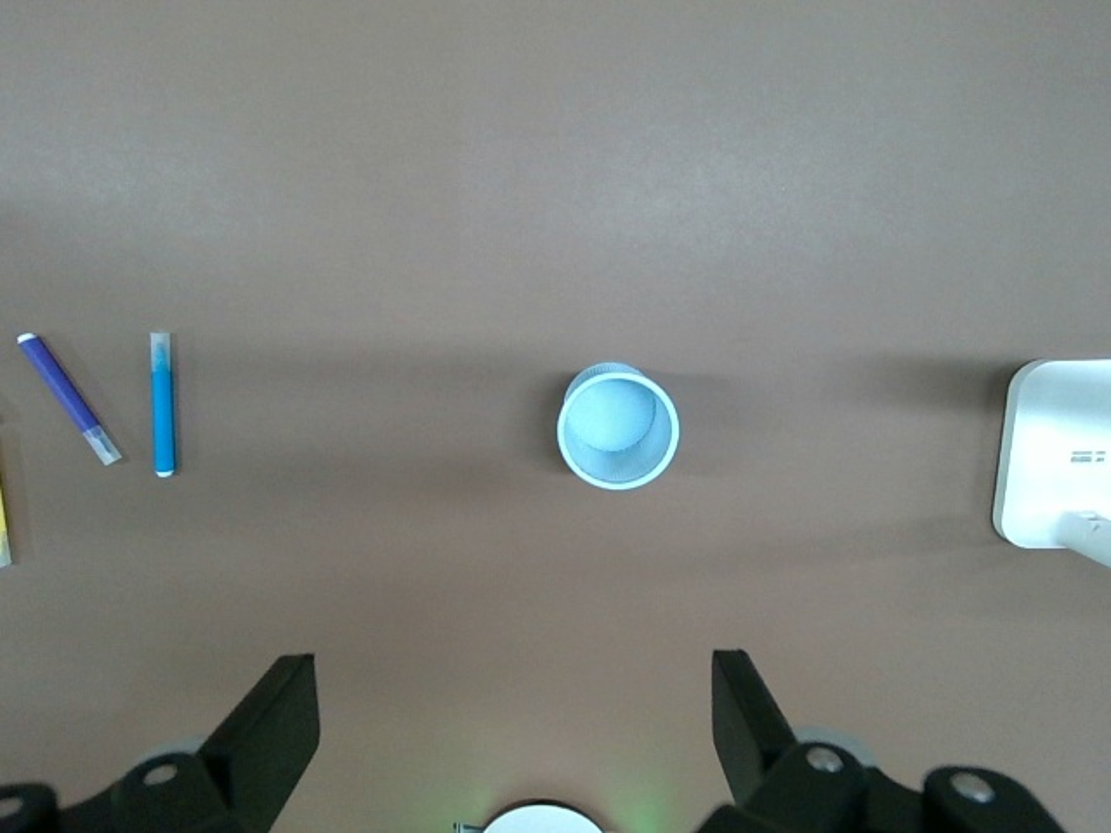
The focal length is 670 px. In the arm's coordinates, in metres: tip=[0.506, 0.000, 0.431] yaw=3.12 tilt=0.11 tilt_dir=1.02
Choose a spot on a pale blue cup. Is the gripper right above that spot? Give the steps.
Pale blue cup: at (615, 427)
Going straight down, the gripper lands at: (567, 394)
Gap right in the image ≈ 0.039 m
Gap up in the image ≈ -0.039 m
Image right, in the arm's axes = (cos(yaw), sin(yaw)) = (cos(3.12), sin(3.12)) = (-1.000, 0.022)
Image up, in the arm's axes = (-sin(yaw), cos(yaw)) = (-0.022, -1.000)
Move = gap right × image right + gap up × image up = 0.039 × (-1.000, 0.022) + (-0.039) × (-0.022, -1.000) = (-0.038, 0.040) m
New position = tip + move = (0.506, 0.000) + (-0.038, 0.040) = (0.468, 0.040) m
Distance to move = √((-0.038)² + 0.040²) = 0.055 m
Lined up (within 0.02 m)? 0.055 ≥ 0.02, so no
